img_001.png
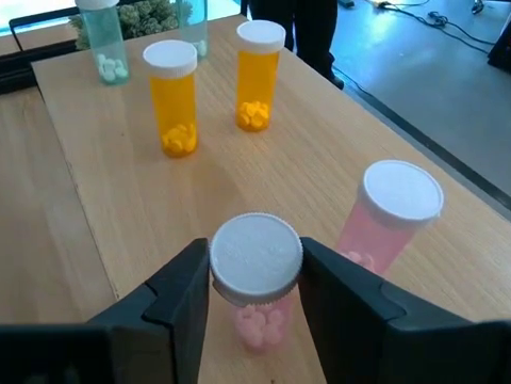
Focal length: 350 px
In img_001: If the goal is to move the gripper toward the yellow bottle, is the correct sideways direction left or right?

Left

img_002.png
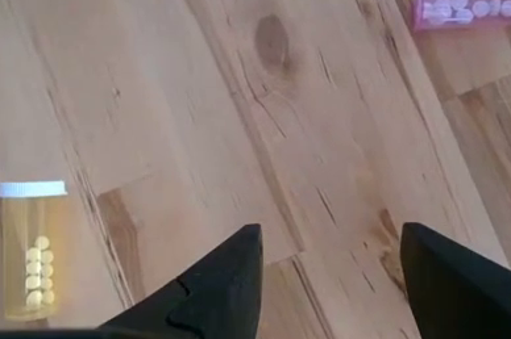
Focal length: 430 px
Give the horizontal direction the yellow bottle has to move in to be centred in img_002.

Right

